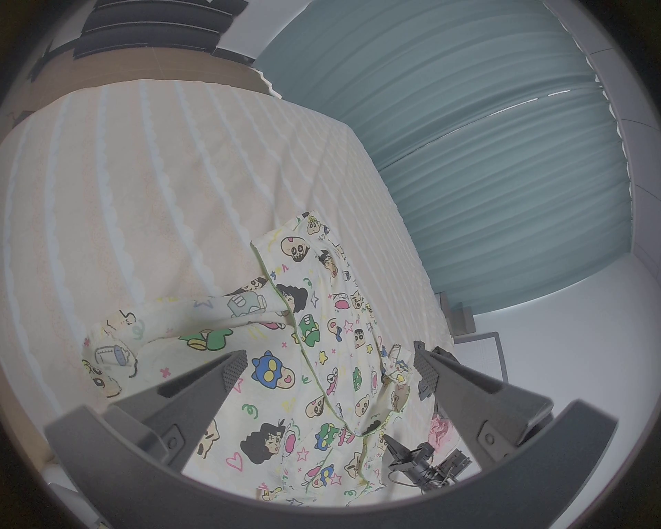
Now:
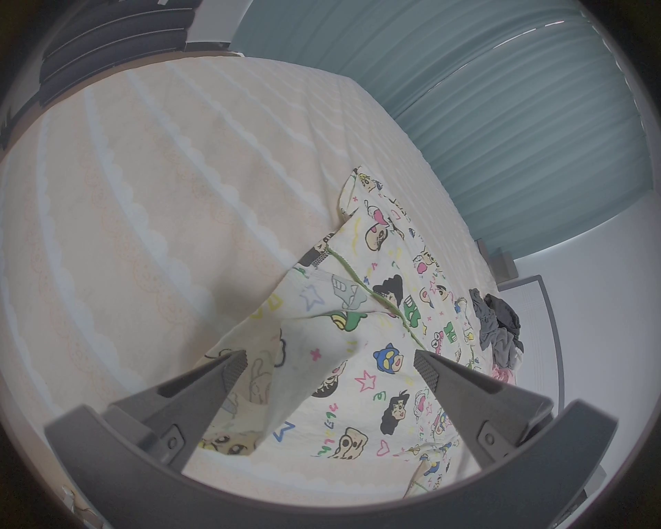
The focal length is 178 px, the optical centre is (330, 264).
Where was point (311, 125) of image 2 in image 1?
[280, 175]
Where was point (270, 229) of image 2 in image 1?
[211, 268]
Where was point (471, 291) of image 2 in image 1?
[415, 343]
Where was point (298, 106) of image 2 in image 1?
[276, 154]
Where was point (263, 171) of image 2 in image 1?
[220, 218]
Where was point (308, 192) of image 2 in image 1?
[252, 241]
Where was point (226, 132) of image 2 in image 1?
[200, 176]
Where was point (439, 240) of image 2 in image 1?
[387, 292]
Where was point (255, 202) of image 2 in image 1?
[205, 244]
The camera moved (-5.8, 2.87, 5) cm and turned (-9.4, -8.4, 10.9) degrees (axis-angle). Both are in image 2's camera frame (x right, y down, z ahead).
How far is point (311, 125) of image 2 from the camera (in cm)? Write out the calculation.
In image 1: (280, 175)
Lens distortion: too large to triangulate
Estimated depth ≈ 26.1 cm
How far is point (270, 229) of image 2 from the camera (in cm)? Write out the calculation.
In image 1: (211, 268)
Lens distortion: too large to triangulate
Estimated depth ≈ 15.8 cm
